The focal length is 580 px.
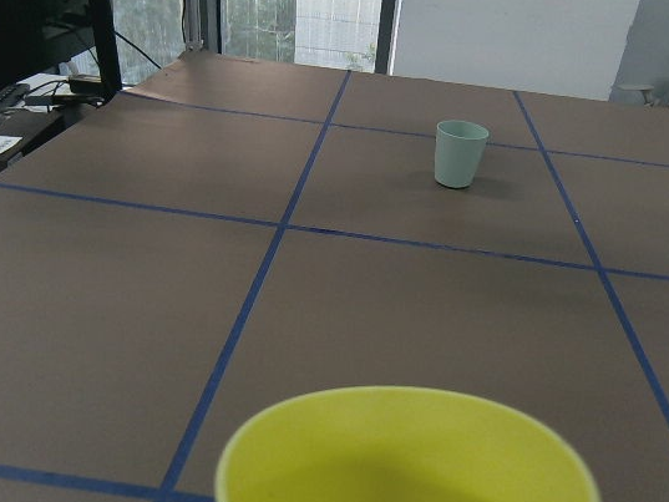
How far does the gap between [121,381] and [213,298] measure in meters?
0.136

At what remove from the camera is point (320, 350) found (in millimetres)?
543

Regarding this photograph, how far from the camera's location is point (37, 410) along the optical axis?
1.496 ft

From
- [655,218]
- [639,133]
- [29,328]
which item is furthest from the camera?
[639,133]

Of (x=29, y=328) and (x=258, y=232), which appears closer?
(x=29, y=328)

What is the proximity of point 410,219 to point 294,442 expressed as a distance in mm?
654

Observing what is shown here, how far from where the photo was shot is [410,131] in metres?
1.079

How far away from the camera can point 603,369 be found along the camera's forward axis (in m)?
0.553

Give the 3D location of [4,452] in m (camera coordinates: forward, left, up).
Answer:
(0.420, 0.240, -0.147)

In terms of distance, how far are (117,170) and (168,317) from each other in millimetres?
354

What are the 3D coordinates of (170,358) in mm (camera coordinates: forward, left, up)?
(518, 147, -96)

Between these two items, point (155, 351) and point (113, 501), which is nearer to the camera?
point (113, 501)

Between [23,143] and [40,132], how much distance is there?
6.1cm

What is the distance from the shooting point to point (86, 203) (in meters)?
0.743

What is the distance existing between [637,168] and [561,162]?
0.138 metres

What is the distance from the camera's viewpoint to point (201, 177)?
0.837 metres

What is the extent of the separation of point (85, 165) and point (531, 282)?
24.84 inches

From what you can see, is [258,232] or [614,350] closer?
[614,350]

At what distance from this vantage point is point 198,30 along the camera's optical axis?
1.402 metres

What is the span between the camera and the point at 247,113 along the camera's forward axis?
1.086 metres

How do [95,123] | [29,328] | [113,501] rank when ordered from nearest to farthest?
[113,501]
[29,328]
[95,123]

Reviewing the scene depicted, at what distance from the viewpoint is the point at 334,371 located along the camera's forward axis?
1.705 ft

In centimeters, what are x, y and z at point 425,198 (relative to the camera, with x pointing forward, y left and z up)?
(84.1, -13.2, 7.6)
